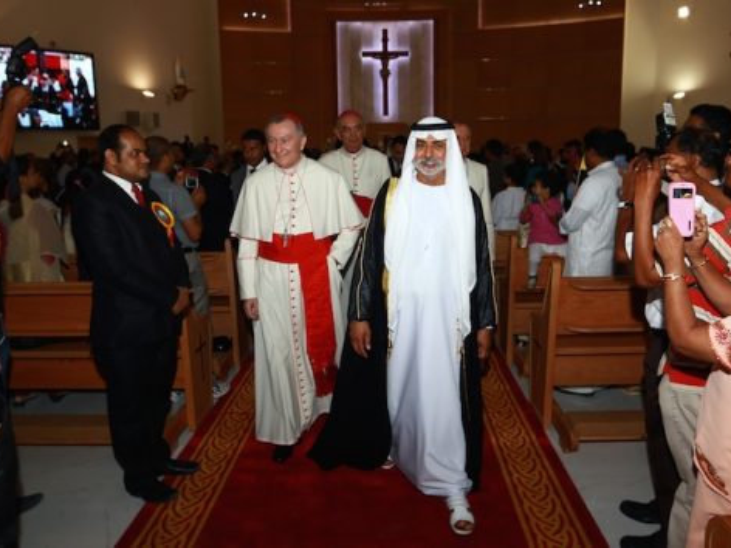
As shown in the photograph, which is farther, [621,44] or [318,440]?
[621,44]

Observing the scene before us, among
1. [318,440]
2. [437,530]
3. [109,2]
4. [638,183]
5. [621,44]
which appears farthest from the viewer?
[621,44]

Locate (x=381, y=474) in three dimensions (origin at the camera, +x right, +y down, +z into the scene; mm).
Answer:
(88, 1098, 3595)

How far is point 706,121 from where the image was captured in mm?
3003

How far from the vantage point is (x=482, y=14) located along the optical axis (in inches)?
614

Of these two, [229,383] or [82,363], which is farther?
[229,383]

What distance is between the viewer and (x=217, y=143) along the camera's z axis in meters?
16.5

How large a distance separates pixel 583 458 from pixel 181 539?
2.25m

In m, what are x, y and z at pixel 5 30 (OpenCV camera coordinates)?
(-5.23, -3.54, 9.48)

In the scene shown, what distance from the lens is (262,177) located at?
376cm

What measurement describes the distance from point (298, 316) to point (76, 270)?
2.34 metres

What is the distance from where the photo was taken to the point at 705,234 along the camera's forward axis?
84.3 inches

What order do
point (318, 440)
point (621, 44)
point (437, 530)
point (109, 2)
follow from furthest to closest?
point (621, 44)
point (109, 2)
point (318, 440)
point (437, 530)

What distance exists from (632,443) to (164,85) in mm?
12758

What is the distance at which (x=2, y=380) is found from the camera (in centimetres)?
272

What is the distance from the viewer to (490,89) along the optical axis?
51.8 feet

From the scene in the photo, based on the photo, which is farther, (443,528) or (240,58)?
(240,58)

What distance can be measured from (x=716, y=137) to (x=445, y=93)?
13.8m

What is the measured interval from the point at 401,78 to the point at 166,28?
5.57 m

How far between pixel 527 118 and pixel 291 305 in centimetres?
1334

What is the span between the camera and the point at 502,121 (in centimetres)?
1585

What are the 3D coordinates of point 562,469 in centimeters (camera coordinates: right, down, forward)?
(110, 109, 367)

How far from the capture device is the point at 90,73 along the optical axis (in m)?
11.5
